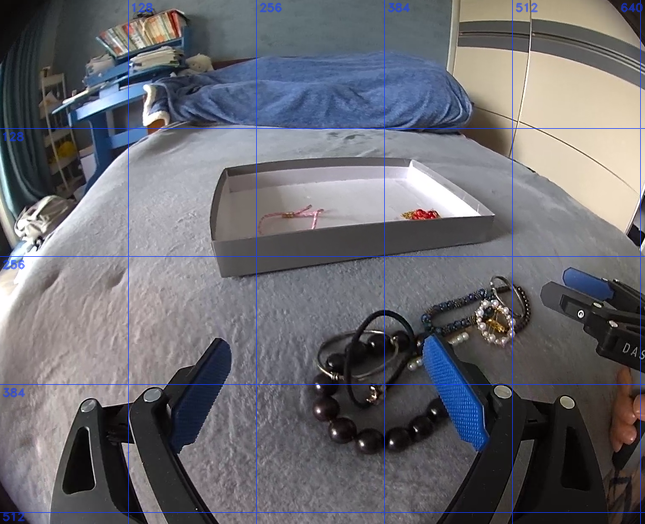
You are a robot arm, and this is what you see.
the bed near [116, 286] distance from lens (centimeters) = 19
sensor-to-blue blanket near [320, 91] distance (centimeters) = 85
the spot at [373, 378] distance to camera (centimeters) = 14
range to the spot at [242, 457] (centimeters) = 10
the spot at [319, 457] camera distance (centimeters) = 10
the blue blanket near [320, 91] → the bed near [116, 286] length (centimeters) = 97
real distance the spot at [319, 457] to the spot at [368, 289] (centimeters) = 13
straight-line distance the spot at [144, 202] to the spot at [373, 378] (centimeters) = 37
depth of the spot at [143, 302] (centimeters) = 17
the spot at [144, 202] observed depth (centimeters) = 31
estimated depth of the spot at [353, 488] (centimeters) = 9
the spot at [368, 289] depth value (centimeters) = 20
